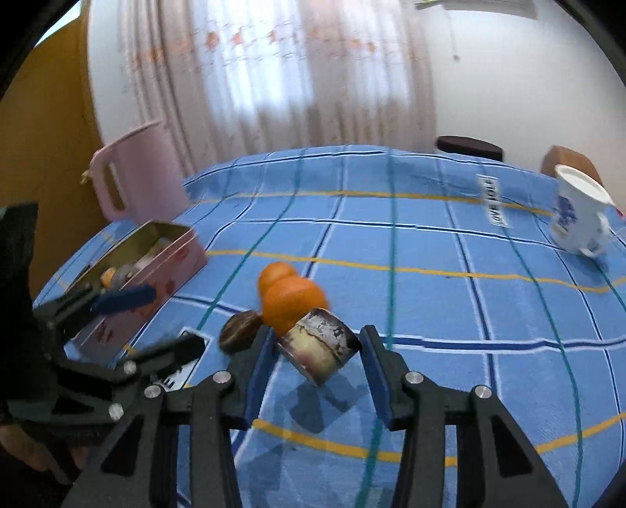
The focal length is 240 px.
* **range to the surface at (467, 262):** 20.3 cm
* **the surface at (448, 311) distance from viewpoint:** 16.6 cm
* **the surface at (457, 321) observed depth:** 15.7 cm
